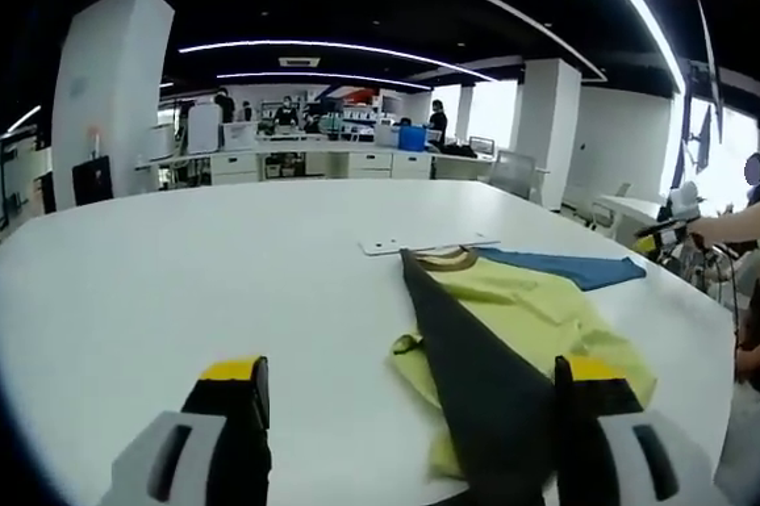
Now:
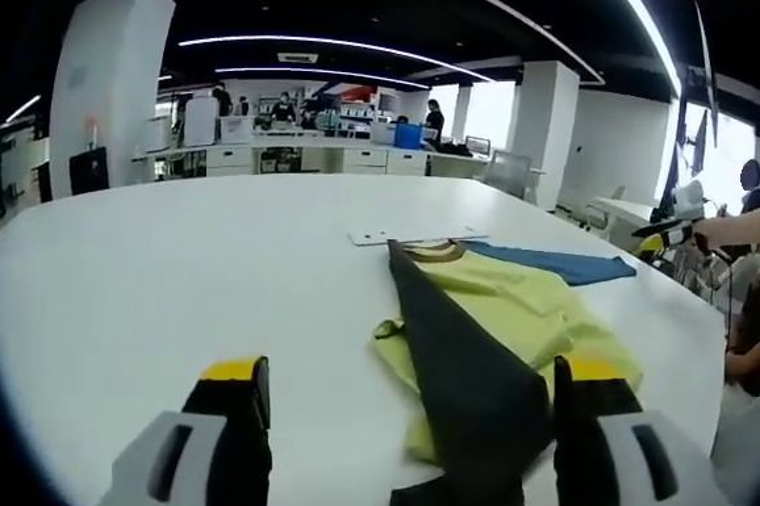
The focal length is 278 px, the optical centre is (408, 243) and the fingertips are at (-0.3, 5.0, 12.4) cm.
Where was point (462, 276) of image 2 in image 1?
[476, 285]
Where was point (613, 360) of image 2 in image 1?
[626, 367]
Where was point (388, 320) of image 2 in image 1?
[406, 334]
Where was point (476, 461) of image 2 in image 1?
[499, 474]
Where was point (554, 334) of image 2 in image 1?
[569, 343]
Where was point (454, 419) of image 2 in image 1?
[475, 433]
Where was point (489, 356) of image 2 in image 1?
[507, 368]
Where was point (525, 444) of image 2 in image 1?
[546, 456]
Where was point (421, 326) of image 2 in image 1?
[438, 339]
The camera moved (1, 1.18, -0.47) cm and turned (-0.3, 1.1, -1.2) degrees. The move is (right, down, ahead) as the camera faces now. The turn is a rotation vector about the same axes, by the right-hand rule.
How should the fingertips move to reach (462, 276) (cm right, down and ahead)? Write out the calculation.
Same point in image 1: (476, 285)
Lens distortion: small
With the camera's turn undone = (476, 285) rotated by (0.3, -1.1, 1.2) degrees = (469, 285)
Parallax in y = 285 - 276 = 9 px, too small to triangulate
Estimated depth: about 36.5 cm
Right of the camera = (x - centre x) * depth / focal length = (462 - 408) * 36.5 / 278 = 7.1 cm
Down from the camera = (y - centre y) * depth / focal length = (276 - 243) * 36.5 / 278 = 4.3 cm
Offset = (right, down, depth) - fingertips = (7.1, 4.3, 36.5) - (-0.3, 5.0, 12.4) = (7.4, -0.7, 24.1) cm
Between the fingers? no
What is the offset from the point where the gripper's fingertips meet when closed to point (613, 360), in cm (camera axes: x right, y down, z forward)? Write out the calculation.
Same point in image 1: (626, 367)
Lens distortion: too large to triangulate
Estimated depth: about 22.4 cm
Right of the camera: about 22.7 cm
Down from the camera: about 13.0 cm
Offset = (right, down, depth) - fingertips = (22.7, 13.0, 22.4) - (-0.3, 5.0, 12.4) = (23.0, 8.0, 10.0) cm
Between the fingers? no
